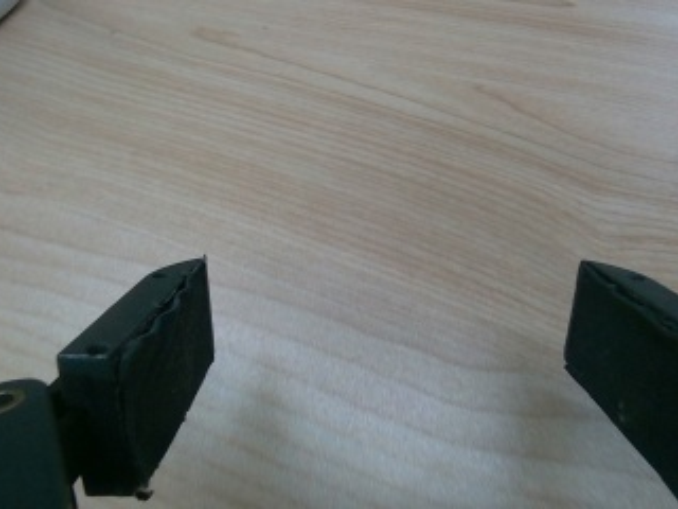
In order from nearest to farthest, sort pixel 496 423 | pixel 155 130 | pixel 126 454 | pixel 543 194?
pixel 126 454 → pixel 496 423 → pixel 543 194 → pixel 155 130

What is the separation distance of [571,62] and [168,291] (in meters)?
0.163

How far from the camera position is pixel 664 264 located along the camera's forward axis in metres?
0.126

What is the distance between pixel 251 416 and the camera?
115 mm

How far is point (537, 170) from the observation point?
5.66 inches

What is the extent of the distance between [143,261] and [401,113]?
0.321 ft

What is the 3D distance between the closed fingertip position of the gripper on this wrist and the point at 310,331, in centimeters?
2.7

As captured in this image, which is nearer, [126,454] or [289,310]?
[126,454]

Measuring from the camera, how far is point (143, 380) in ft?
0.220

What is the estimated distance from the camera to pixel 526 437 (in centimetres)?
10.8

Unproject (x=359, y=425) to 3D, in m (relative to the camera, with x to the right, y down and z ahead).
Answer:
(0.005, 0.042, 0.112)

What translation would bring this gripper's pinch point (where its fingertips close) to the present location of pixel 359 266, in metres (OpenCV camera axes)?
(-0.005, -0.003, 0.021)

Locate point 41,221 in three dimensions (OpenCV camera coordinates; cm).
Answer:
(-9.6, -1.1, 15.0)

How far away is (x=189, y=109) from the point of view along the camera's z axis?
16.9 cm

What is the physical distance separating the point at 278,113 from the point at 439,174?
0.062 m

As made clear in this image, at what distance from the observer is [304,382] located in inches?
4.66

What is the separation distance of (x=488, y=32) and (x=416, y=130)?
0.058 meters

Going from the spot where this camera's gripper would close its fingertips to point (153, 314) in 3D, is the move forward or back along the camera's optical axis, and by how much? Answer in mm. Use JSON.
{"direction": "back", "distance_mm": 39}

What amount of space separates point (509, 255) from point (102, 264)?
4.74 inches

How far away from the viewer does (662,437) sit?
6.9cm

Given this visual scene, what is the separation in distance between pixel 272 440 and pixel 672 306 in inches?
3.48

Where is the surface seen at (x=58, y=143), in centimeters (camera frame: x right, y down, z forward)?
(-10.1, -4.0, 16.6)

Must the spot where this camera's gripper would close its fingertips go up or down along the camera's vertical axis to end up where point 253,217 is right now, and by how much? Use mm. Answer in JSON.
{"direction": "up", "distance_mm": 18}

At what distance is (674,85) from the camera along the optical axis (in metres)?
0.157

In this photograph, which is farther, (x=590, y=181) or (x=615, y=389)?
(x=590, y=181)

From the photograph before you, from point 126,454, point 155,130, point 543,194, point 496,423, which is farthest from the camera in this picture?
point 155,130

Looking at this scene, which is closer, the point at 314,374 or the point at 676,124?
the point at 314,374
